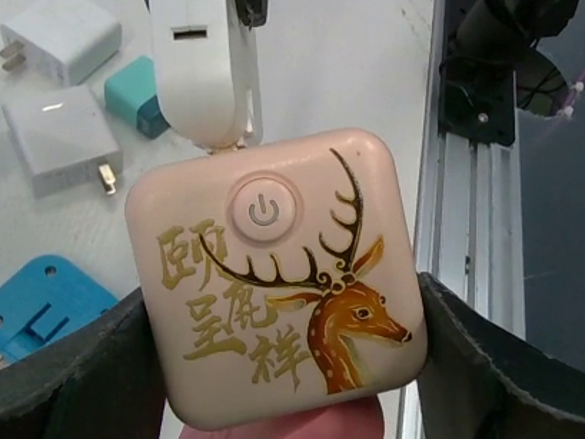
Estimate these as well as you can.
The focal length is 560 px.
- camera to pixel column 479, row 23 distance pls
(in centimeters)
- 46cm
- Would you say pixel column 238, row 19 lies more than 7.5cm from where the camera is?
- yes
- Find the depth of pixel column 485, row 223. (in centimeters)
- 43cm
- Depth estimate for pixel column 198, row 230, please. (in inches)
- 4in
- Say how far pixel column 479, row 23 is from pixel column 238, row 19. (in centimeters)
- 39cm
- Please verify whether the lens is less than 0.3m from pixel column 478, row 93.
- no
